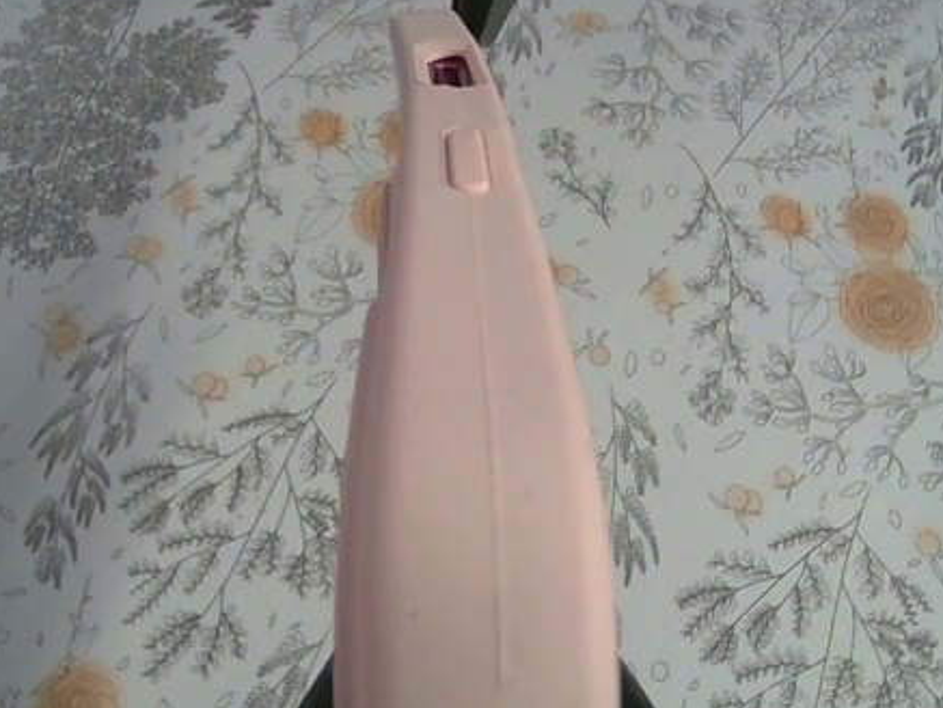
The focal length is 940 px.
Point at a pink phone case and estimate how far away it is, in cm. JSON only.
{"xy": [477, 665], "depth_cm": 5.9}
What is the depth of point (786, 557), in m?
0.332
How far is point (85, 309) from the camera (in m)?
0.369
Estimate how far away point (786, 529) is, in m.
0.337
